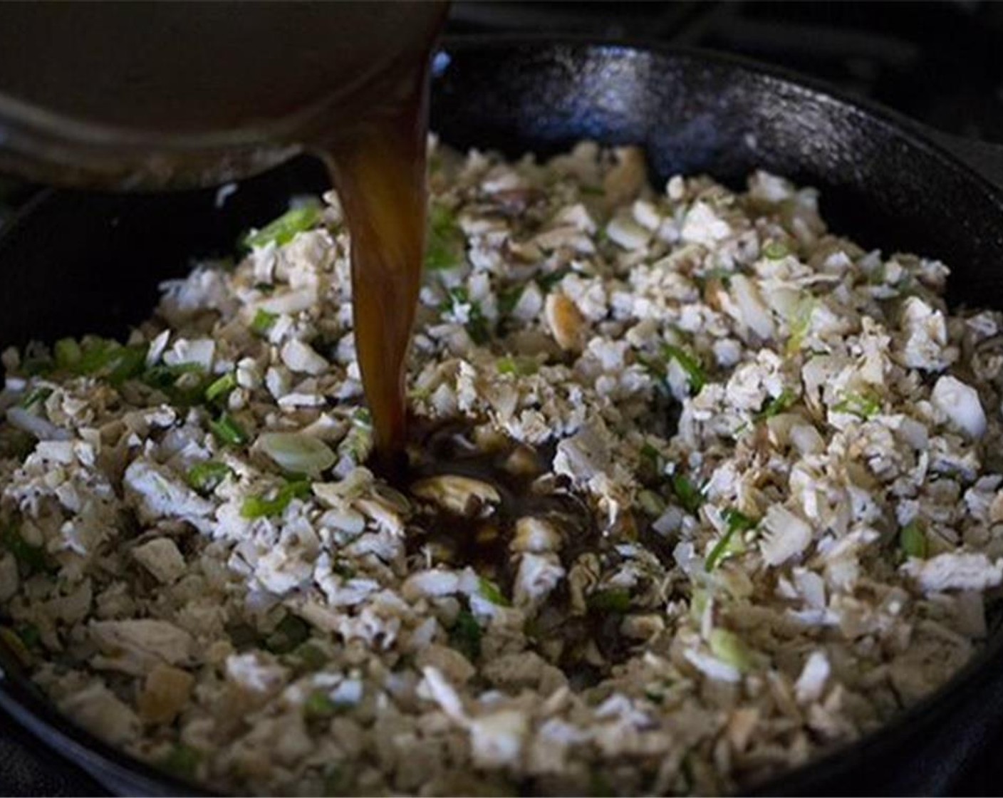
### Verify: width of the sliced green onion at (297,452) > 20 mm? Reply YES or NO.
NO.

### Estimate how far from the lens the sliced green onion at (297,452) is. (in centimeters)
62.7

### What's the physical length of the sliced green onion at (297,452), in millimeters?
19

